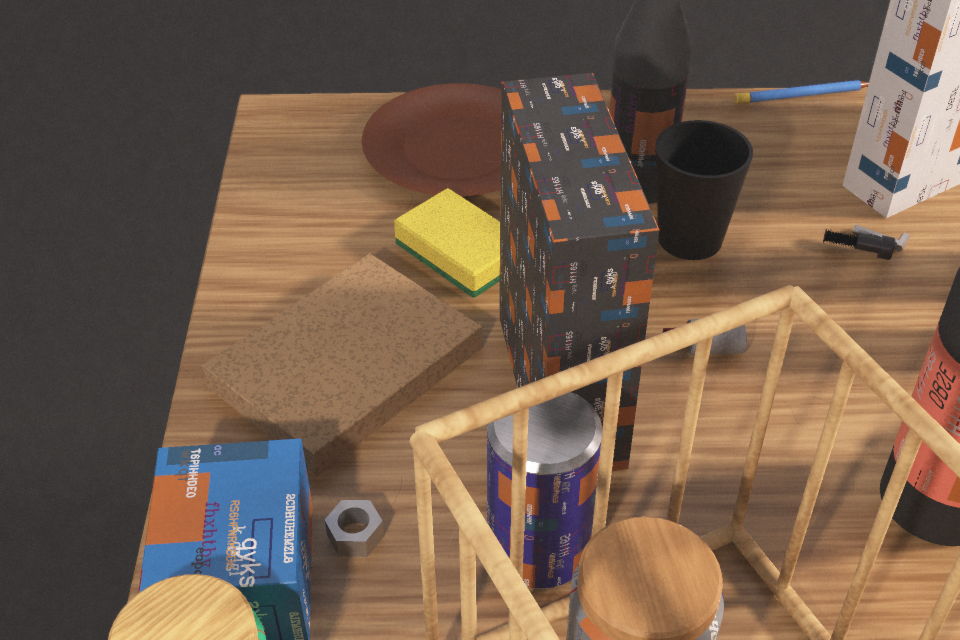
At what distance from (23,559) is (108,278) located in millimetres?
637

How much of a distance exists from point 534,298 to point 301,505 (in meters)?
0.190

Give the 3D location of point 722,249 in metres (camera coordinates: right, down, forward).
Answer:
(0.197, -0.057, 0.982)

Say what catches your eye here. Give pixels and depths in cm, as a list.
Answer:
- box (237,526): 70.4 cm
- bolt (863,243): 96.7 cm

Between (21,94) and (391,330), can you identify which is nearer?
(391,330)

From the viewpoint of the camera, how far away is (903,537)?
780mm

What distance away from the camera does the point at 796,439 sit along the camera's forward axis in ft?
2.752

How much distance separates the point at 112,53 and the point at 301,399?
89.65 inches

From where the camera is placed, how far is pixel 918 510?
766mm

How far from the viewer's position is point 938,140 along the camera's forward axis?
3.204ft

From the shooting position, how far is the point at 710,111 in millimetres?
1121

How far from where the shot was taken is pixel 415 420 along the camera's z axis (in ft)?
2.798

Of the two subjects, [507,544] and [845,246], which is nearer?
[507,544]

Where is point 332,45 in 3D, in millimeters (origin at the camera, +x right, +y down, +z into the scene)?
(-353, -656, 2894)

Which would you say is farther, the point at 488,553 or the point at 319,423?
the point at 319,423

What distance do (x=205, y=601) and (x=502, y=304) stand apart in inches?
13.75

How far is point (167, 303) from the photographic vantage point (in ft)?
7.403

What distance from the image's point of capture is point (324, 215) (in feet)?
3.330
